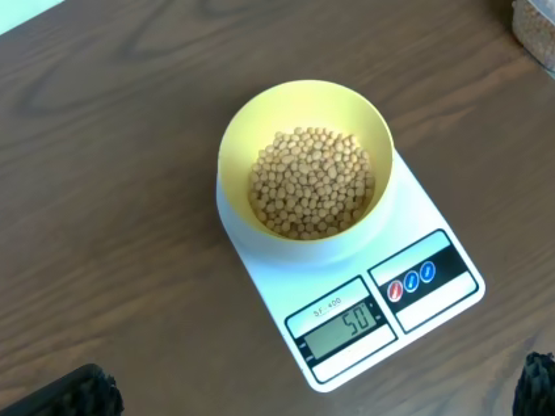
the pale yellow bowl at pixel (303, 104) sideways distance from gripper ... 1.0 cm left
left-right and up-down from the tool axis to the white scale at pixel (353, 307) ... 2.8 cm right and 11.7 cm down
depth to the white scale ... 32.2 cm
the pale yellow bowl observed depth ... 31.9 cm
